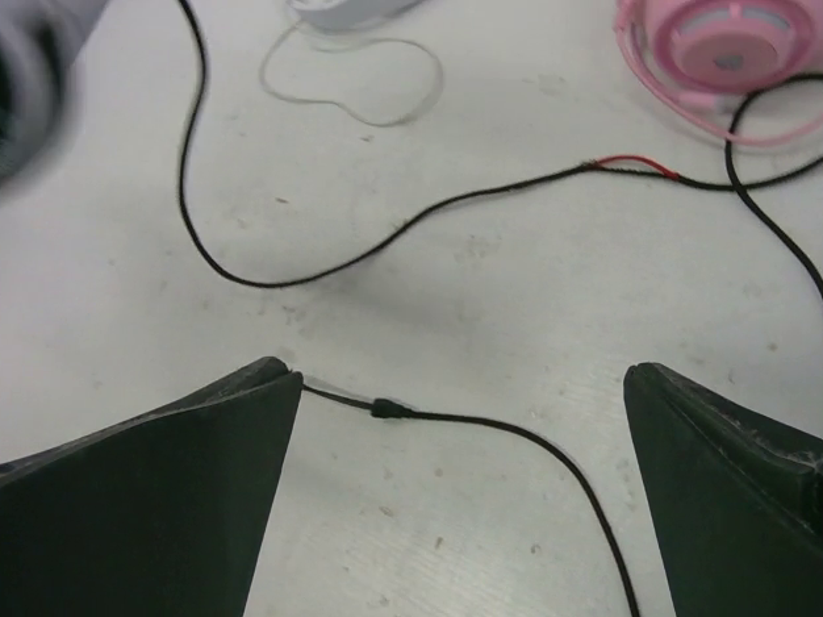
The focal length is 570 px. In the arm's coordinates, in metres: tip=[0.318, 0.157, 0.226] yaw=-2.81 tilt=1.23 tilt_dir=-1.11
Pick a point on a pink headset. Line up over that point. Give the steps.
Pink headset: at (731, 38)
Going straight down, the gripper lands at: (588, 445)
Gap right in the picture ≈ 0.107 m
Gap up in the picture ≈ 0.220 m
Picture right, in the arm's axes = (cos(yaw), sin(yaw)) = (cos(-2.81), sin(-2.81)) = (-0.946, -0.326)
Picture up, in the arm's axes = (-sin(yaw), cos(yaw)) = (0.326, -0.946)
Move = gap right × picture right + gap up × picture up = 0.107 × (-0.946, -0.326) + 0.220 × (0.326, -0.946) = (-0.030, -0.243) m
New position = tip + move = (0.318, 0.157) + (-0.030, -0.243) = (0.288, -0.086) m
Length of the move = √((-0.030)² + (-0.243)²) = 0.245 m
Lined up to begin with (within 0.02 m)? 0.245 ≥ 0.02, so no
